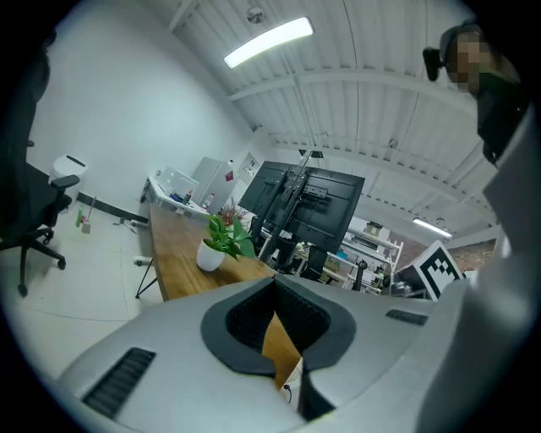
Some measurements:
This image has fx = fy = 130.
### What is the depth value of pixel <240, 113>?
Its depth is about 2.12 meters.

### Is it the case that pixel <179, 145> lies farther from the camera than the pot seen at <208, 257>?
Yep.

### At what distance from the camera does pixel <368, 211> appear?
Roughly 3.18 meters.

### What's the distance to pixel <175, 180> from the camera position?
About 1.03 meters from the camera.

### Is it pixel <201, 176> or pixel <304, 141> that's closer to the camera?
Going with pixel <201, 176>.

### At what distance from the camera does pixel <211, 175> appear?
Close to 1.73 meters.

